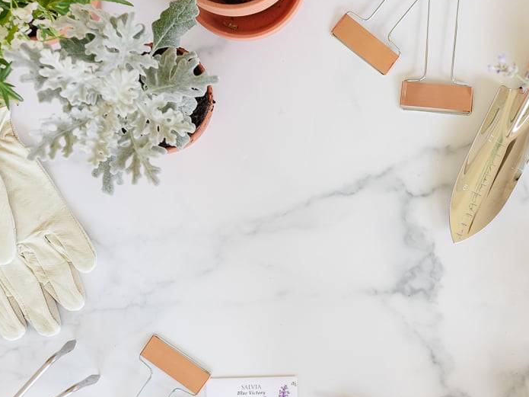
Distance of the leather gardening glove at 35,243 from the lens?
61.6 cm.

